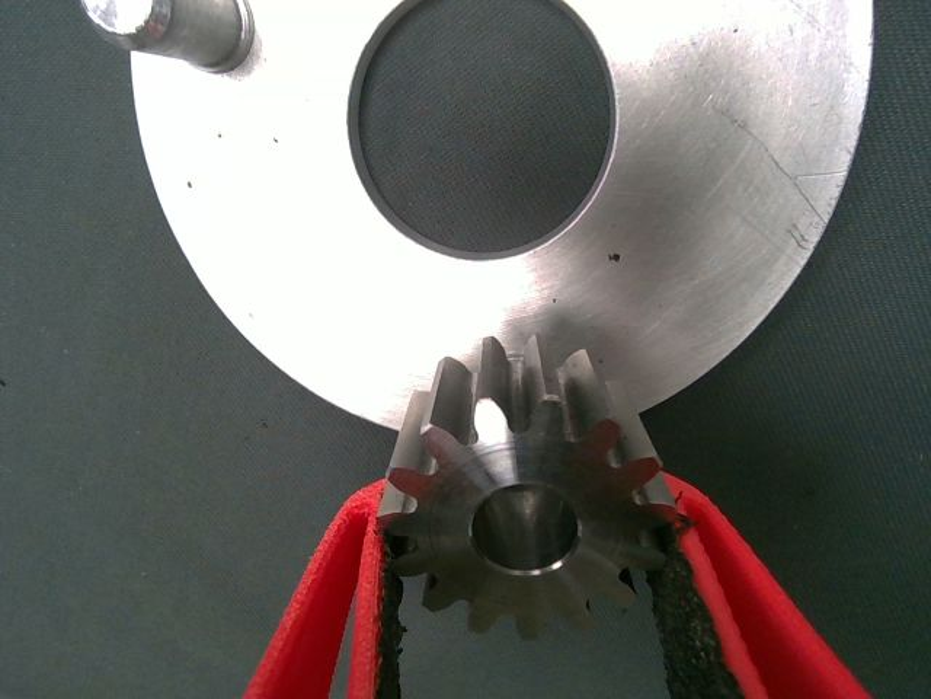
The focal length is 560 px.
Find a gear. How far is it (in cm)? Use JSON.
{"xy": [525, 503], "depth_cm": 8.1}
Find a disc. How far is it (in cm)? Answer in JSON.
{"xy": [738, 98], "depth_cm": 9.9}
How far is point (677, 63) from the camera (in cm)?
9.7
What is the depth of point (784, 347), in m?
0.121
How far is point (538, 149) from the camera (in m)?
0.109
